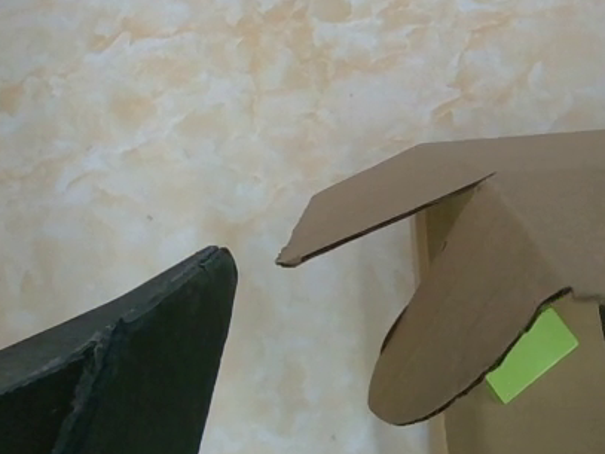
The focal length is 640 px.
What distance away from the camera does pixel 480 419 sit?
336mm

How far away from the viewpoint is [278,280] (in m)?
0.369

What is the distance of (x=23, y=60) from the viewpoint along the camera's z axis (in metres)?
0.423

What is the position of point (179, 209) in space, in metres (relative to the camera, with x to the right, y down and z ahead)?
(-0.069, -0.011, 0.387)

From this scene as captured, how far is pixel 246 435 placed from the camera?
35.2 centimetres

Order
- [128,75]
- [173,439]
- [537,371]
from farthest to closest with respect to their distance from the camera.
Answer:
[128,75]
[537,371]
[173,439]

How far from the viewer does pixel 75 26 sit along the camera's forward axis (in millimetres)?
425

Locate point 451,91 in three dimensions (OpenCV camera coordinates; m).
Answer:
(0.092, -0.083, 0.383)

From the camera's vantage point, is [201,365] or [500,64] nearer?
[201,365]

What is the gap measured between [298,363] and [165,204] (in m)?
0.119

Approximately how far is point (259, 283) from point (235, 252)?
0.023m

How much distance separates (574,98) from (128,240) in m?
0.277

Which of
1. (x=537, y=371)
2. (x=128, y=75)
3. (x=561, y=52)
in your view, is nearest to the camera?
(x=537, y=371)

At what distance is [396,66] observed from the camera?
1.286ft

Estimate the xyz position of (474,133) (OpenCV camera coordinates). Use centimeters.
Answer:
(10.4, -5.6, 37.5)

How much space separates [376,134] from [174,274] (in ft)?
0.886

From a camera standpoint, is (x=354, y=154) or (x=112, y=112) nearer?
(x=354, y=154)

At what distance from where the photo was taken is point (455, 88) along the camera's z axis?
38.4 cm

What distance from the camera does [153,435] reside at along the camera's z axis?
0.113 metres

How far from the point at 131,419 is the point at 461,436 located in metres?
0.268

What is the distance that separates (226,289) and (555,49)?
0.316 metres

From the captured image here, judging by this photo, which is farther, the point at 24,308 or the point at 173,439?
the point at 24,308

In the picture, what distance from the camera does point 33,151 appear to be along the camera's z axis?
40.7cm
